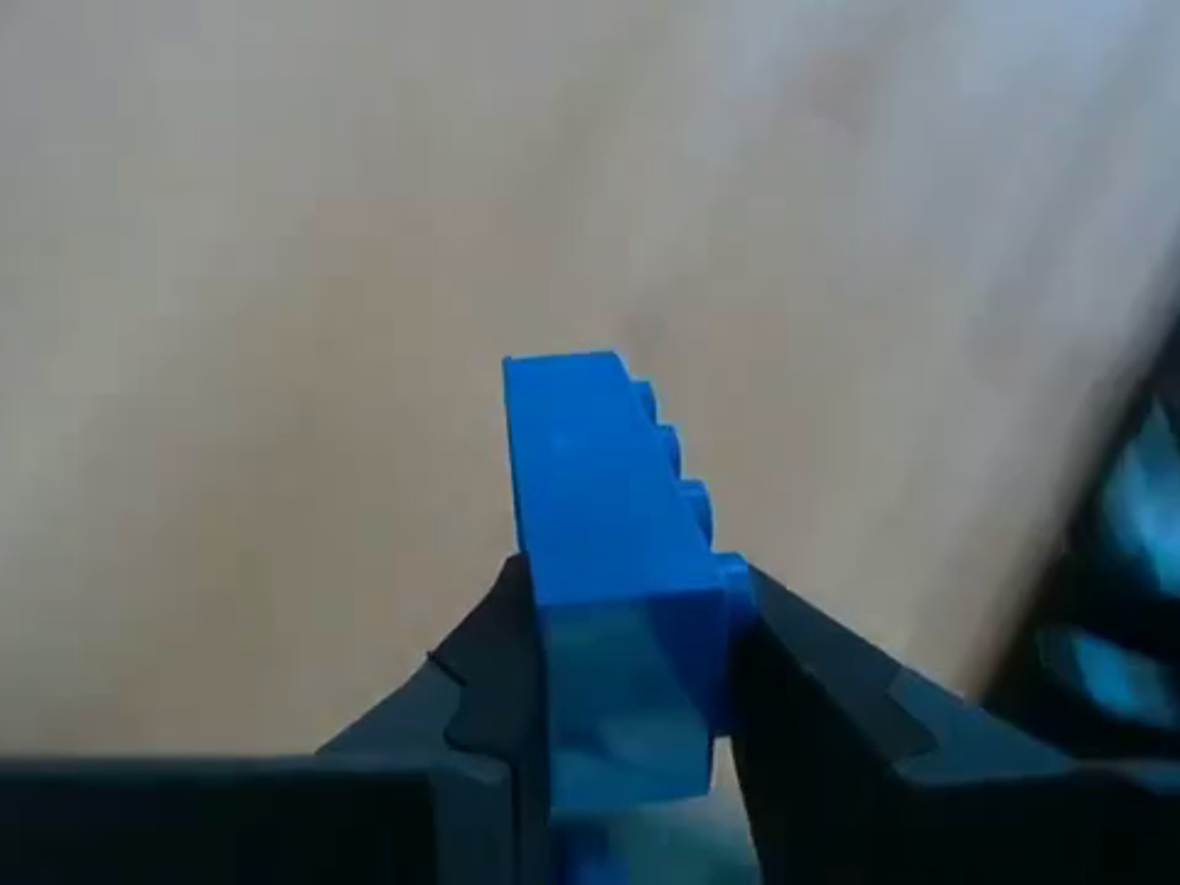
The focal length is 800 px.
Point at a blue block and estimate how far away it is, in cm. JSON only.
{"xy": [640, 598], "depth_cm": 7.8}
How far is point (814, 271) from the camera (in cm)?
34.0
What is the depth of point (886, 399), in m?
0.356
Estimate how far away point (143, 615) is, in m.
0.265
